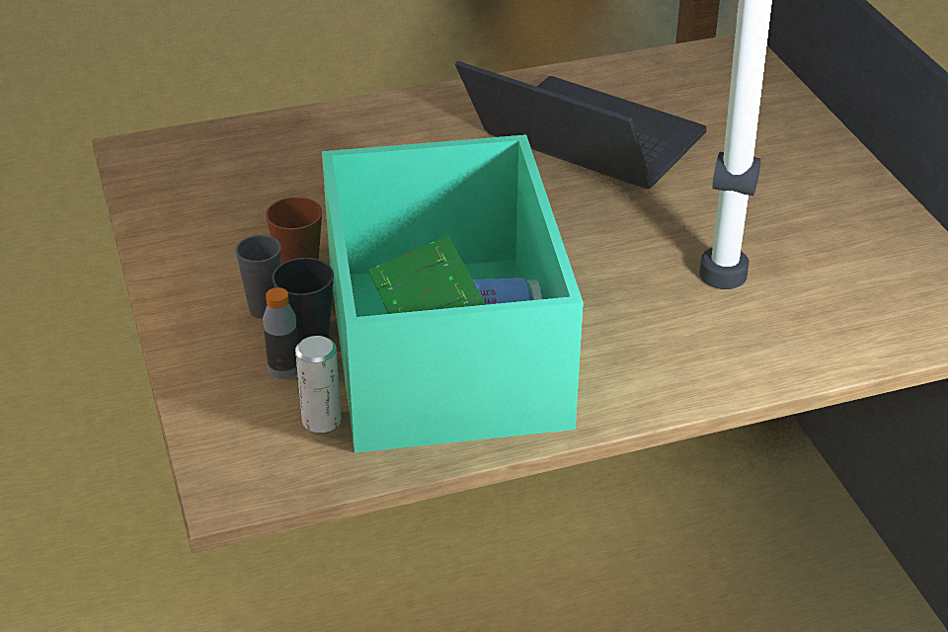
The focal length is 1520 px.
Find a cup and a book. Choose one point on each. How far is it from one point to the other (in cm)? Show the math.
Cup: at (295, 227), depth ≈ 233.1 cm
Book: at (426, 279), depth ≈ 205.6 cm
Difference in the image plane ≈ 22.6 cm
Depth difference = 233.1 - 205.6 = 27.5 cm
Straight-line distance = sqrt(difference in the image plane^2 + depth difference^2) = sqrt(22.6^2 + 27.5^2) = 35.6 cm
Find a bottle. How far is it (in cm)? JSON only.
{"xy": [280, 335], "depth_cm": 208.8}
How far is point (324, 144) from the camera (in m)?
2.613
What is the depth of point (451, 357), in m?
1.946
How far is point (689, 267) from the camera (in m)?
2.344
